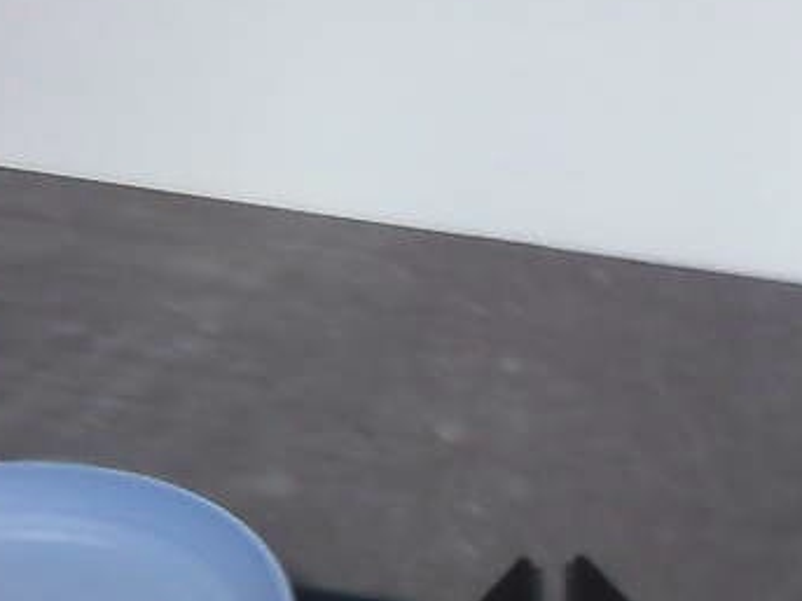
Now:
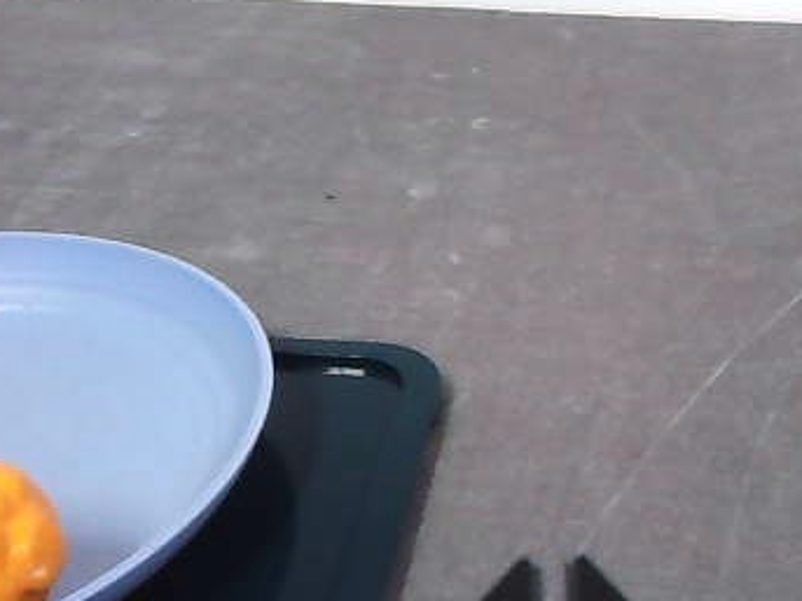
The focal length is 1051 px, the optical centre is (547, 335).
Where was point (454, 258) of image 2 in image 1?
[475, 509]
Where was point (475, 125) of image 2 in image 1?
[507, 366]
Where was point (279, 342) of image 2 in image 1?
[303, 593]
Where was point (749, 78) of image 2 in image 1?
[766, 338]
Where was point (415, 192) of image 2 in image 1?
[444, 435]
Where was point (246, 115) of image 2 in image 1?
[295, 337]
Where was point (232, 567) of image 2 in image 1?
out of view
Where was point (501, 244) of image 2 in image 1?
[519, 497]
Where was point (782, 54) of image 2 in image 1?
[798, 316]
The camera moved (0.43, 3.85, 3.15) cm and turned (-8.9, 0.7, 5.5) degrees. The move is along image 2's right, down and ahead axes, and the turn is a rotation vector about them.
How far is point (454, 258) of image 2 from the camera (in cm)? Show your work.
In image 1: (475, 509)
Lens distortion: small
With the camera's turn undone = (475, 509) rotated by (8.9, -0.7, -5.5) degrees = (472, 351)
Parallax in y = 351 − 258 = 93 px
Pixels from centre = 351 − 335 = 16 px
Depth = (focal length × move down − pixels from centre × move ahead) / parallax = (1051 × 3.85 − 16 × 3.15) / 93 = (4046.35 − 50.4) / 93 = 3995.95 / 93 = 43.0 cm
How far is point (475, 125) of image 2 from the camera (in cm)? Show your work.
In image 1: (507, 366)
Lens distortion: small
With the camera's turn undone = (507, 366) rotated by (8.9, -0.7, -5.5) degrees = (489, 207)
Parallax in y = 207 − 125 = 82 px
Pixels from centre = 207 − 335 = -128 px
Depth = (focal length × move down − pixels from centre × move ahead) / parallax = (1051 × 3.85 − (-128) × 3.15) / 82 = (4046.35 − (-403.2)) / 82 = 4449.55 / 82 = 54.3 cm
